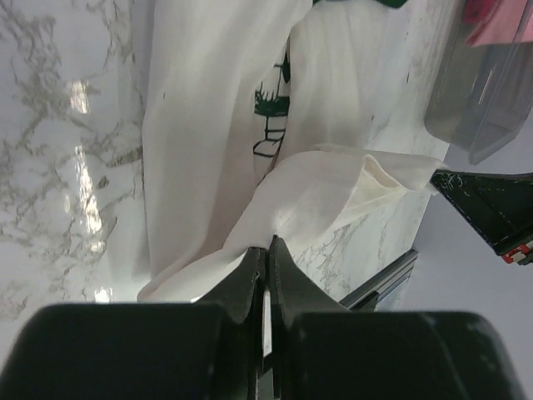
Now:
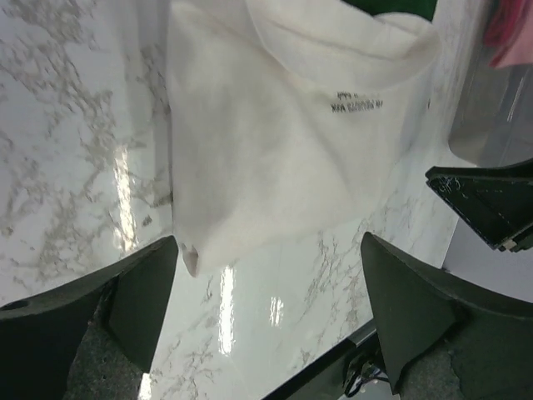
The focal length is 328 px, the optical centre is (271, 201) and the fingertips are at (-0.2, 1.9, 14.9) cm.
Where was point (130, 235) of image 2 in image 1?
[83, 198]
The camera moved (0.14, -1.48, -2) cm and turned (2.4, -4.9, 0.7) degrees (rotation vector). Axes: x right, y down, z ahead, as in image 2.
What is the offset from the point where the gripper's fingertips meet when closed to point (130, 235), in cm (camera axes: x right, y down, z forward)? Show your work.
Match in image 1: (83, 198)
Lens distortion: small
Without the rotation = (83, 198) rotated by (-2.4, 4.9, -0.7) degrees = (119, 214)
Shift in y = 214 - 235 = -21 px
Pixels from centre = 214 - 201 = 13 px
Depth = (focal length · move down - pixels from centre · move ahead) / shift = (328 · (-1.48) - 13 · (-2)) / (-21) = (-485.44 - (-26)) / (-21) = -459.44 / (-21) = 21.9 cm
Right of the camera = (x - centre x) · depth / focal length = (130 - 271) · 21.9 / 328 = -9.4 cm
Down from the camera = (y - centre y) · depth / focal length = (235 - 201) · 21.9 / 328 = 2.3 cm
From the fingertips = (right, down, depth) - fingertips = (-9.4, 2.3, 21.9) - (-0.2, 1.9, 14.9) = (-9.2, 0.4, 7.0) cm
If I closed now, would that point be between the fingertips? no
